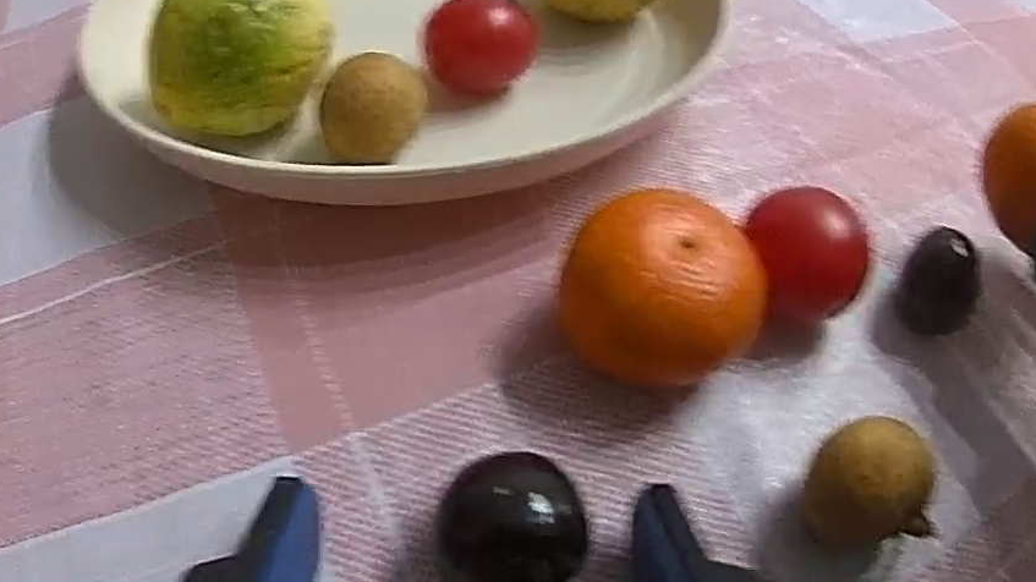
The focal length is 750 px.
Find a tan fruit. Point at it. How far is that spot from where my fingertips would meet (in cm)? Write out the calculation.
Where the fingertips would meet: pixel (469, 496), depth ≈ 13.1 cm
Tan fruit: pixel (372, 100), depth ≈ 16.7 cm
Ahead = object depth - fingertip depth = 16.7 - 13.1 = 3.6 cm
Right of the fingertips ≈ -2.2 cm
Down from the fingertips ≈ -8.0 cm
Distance = sqrt(ahead^2 + right^2 + down^2) = sqrt(3.6^2 + (-2.2)^2 + (-8.0)^2) = 9.0 cm
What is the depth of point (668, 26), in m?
0.22
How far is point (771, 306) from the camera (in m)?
0.15
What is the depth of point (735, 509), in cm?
13.2
